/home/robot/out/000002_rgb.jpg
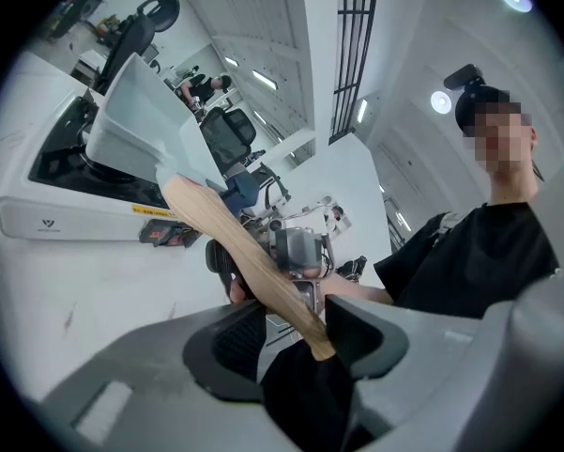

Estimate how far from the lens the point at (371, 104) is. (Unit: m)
~3.21 m

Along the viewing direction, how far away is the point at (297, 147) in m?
~2.78 m

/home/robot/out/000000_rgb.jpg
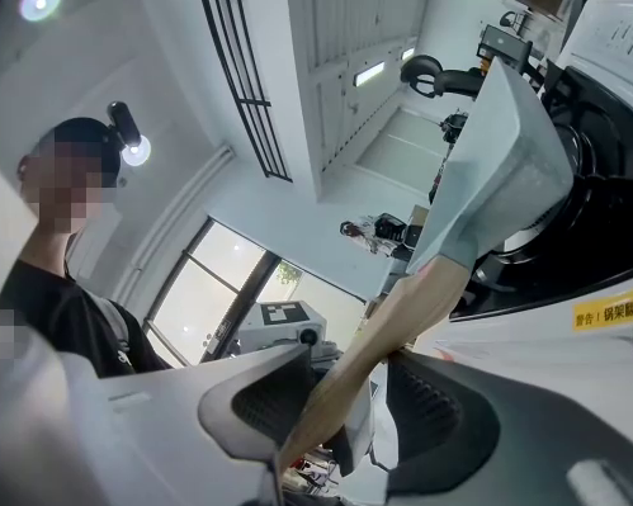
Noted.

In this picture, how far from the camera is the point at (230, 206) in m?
~3.60 m

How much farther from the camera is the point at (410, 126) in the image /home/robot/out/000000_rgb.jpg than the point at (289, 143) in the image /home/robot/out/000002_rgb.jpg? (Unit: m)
1.25 m

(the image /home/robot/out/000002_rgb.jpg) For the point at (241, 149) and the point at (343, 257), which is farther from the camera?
The point at (343, 257)

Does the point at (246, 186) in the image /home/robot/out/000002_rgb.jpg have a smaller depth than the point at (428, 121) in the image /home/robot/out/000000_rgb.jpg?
Yes

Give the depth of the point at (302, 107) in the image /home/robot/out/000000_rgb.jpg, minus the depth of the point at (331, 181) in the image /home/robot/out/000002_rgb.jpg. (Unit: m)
-1.49 m

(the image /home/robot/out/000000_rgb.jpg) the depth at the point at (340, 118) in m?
~2.93 m

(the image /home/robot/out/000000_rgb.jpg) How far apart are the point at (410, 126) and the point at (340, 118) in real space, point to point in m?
~2.37 m

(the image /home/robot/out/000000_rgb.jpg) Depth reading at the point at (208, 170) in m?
~3.54 m

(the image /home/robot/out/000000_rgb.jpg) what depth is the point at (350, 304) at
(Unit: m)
~2.91 m

